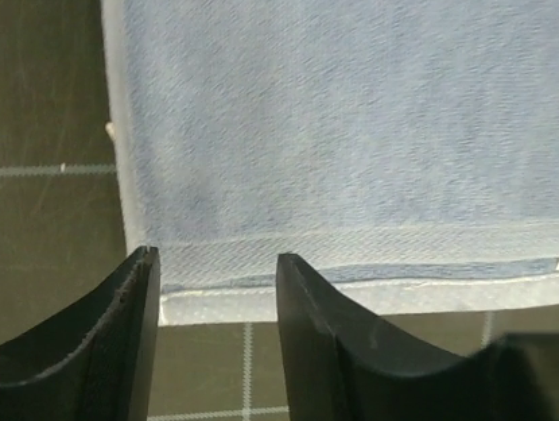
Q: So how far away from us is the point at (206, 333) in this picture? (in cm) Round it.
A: 21 centimetres
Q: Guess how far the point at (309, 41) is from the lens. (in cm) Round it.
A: 18 centimetres
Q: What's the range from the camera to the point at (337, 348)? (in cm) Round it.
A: 8 centimetres
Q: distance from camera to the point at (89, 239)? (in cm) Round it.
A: 19 centimetres
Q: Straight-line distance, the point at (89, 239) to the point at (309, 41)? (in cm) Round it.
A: 11 centimetres
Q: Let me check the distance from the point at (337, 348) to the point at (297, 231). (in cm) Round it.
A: 12 centimetres
